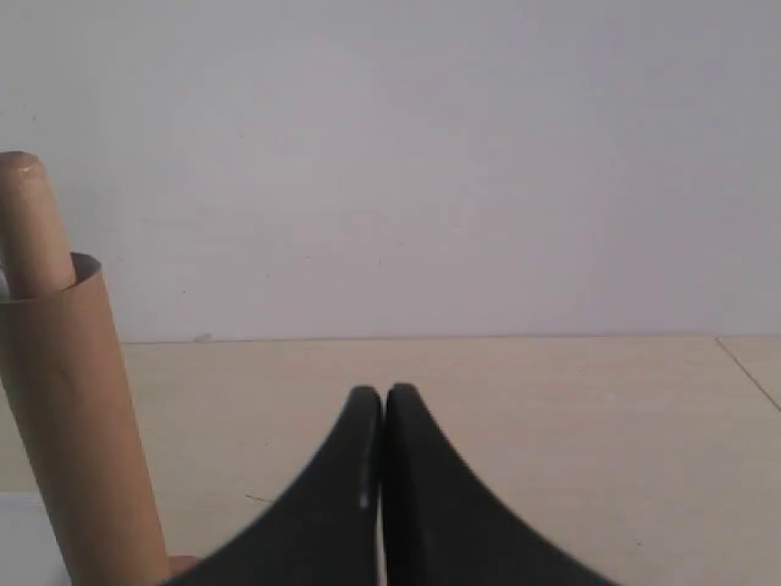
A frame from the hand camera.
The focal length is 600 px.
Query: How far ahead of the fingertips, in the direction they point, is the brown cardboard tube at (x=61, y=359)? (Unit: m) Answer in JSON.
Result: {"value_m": 0.127}
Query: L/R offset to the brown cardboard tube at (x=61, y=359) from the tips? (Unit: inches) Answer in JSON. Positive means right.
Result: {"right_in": -5.4}
